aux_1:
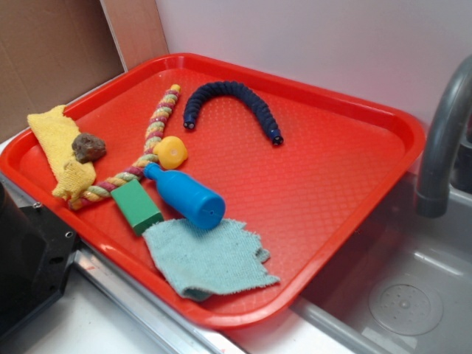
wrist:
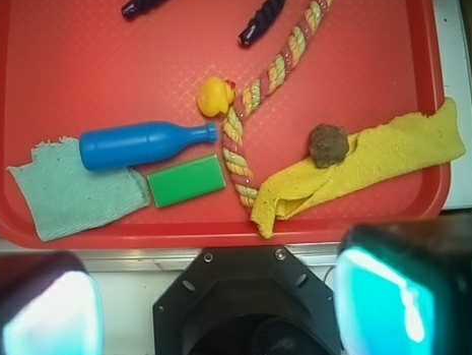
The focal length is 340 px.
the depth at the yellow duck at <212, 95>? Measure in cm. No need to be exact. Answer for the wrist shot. Around 27 cm
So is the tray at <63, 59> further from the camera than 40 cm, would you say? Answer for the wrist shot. No
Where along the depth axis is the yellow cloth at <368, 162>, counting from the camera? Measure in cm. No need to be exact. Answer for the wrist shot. Around 29 cm
